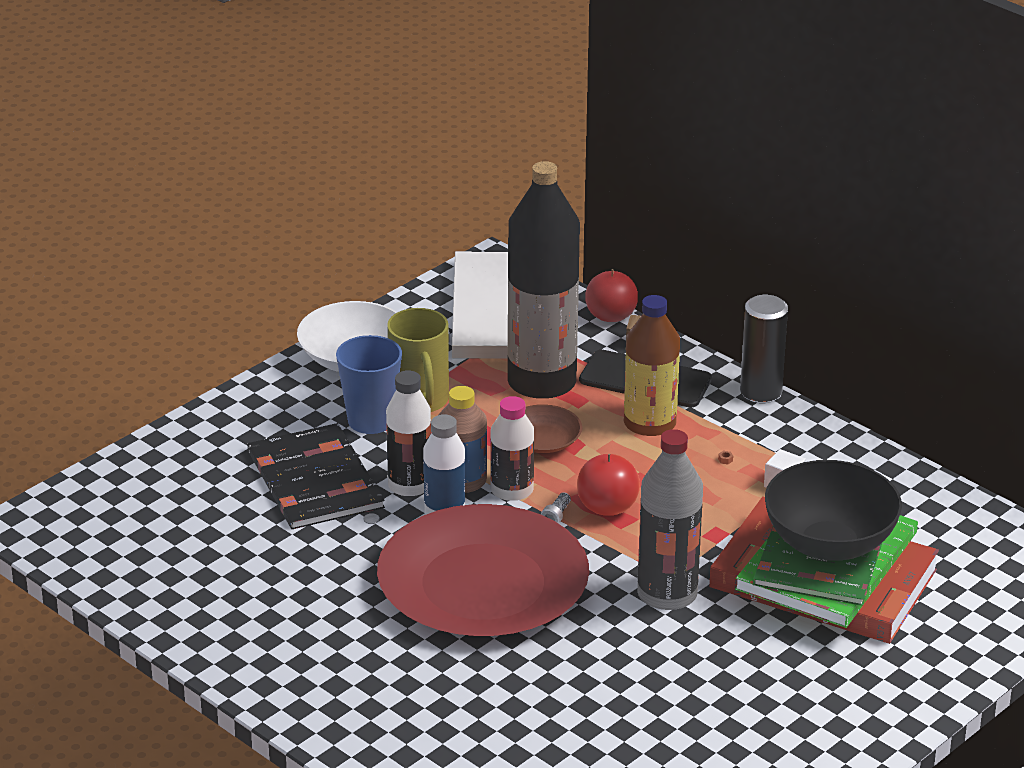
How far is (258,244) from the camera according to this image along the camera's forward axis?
5408mm

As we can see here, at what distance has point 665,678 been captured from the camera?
3236mm

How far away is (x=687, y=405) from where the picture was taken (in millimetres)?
3662

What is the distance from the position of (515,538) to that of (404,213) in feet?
7.029

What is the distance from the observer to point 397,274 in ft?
17.471

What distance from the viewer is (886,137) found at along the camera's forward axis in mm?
3683

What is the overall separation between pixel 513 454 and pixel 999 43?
0.761 metres

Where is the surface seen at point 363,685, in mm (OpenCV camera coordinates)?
(-164, 333, 3223)

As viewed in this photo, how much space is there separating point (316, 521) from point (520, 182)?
2.216 m

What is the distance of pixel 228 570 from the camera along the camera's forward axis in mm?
3390

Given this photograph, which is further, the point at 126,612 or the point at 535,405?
the point at 535,405

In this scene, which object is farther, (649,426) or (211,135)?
(211,135)

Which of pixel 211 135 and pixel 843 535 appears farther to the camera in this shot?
pixel 211 135

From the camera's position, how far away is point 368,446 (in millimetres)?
3593

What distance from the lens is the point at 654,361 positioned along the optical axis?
3.550 m

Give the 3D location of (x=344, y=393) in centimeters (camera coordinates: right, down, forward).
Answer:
(-20.6, 1.2, 359.4)

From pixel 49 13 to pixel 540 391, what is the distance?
110.15 inches
